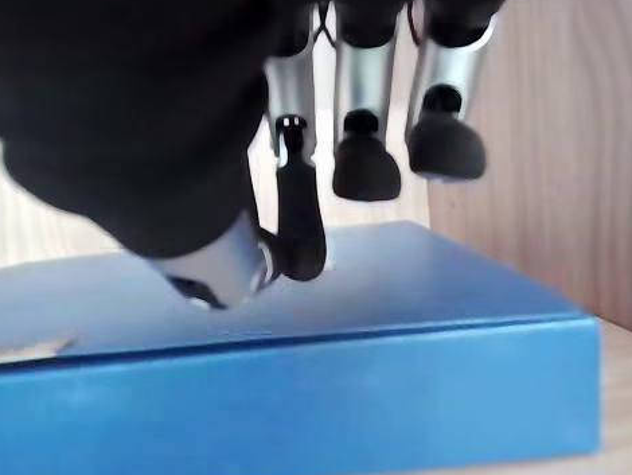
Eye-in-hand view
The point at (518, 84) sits 26.3 centimetres from the camera.
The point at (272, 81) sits 12.8 centimetres from the camera.
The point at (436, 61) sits 12.0 centimetres from the camera.
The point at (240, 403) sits 14.3 centimetres from the camera.
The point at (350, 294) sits 19.0 centimetres from the camera.
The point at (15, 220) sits 39.5 centimetres from the camera.
